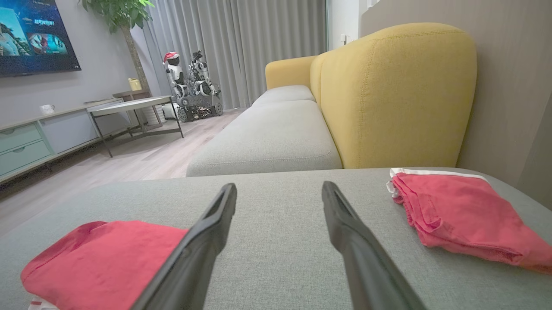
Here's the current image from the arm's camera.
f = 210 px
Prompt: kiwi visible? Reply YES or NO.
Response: NO

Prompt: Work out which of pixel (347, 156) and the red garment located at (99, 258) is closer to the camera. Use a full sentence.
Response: Of pixel (347, 156) and the red garment located at (99, 258), the shallower in depth is the red garment located at (99, 258).

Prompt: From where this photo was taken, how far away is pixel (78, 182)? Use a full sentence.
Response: In camera coordinates, pixel (78, 182) has a depth of 161.6 cm.

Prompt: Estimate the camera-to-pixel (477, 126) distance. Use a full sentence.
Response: Pixel (477, 126) appears at a camera distance of 53.7 cm.

